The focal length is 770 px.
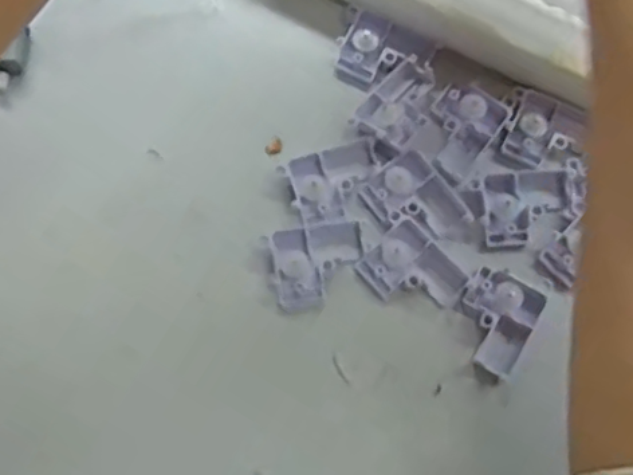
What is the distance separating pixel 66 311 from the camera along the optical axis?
0.367 meters

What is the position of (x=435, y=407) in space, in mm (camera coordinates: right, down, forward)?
(56, 80, 359)

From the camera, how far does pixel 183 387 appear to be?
0.358 meters

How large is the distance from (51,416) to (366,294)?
157 mm

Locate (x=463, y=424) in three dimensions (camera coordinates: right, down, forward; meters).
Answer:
(0.068, 0.087, 0.355)

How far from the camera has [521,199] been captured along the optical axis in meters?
0.378

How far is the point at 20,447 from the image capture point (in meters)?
0.351

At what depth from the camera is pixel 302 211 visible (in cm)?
37.5

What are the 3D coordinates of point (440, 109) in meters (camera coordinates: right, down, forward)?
(0.064, -0.066, 0.394)

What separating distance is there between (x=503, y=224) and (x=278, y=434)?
14.9 cm

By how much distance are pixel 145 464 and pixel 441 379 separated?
14.3 cm

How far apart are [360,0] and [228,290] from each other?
0.540 feet

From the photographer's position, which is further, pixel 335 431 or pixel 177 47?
pixel 177 47

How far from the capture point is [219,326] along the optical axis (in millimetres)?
365

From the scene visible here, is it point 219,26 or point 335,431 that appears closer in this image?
point 335,431

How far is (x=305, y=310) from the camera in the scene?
368 millimetres

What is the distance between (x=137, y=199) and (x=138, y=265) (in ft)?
0.112

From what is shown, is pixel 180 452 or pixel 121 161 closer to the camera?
pixel 180 452

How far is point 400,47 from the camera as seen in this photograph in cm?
41.2

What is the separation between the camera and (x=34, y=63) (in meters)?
0.404

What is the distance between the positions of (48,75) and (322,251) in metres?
0.173
